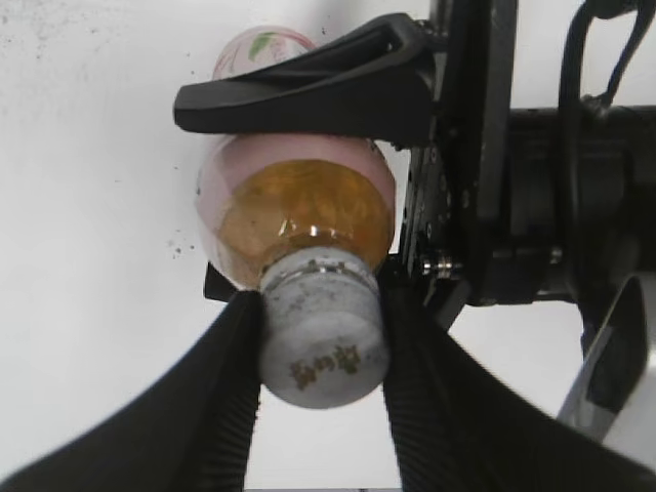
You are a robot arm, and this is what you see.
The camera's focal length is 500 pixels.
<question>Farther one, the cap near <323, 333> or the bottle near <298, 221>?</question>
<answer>The bottle.</answer>
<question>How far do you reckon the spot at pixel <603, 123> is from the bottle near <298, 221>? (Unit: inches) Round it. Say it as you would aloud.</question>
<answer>Three inches.</answer>
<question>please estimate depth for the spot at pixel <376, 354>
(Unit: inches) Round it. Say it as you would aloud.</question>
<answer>Four inches.</answer>
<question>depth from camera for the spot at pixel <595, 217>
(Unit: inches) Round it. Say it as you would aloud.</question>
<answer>Five inches.</answer>
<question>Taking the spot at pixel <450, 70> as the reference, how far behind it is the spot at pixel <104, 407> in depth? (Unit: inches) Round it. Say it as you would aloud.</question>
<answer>Ten inches.</answer>
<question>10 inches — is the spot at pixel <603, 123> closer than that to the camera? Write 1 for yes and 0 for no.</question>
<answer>1</answer>
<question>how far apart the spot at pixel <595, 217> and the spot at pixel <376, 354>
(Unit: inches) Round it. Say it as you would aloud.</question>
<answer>Three inches.</answer>
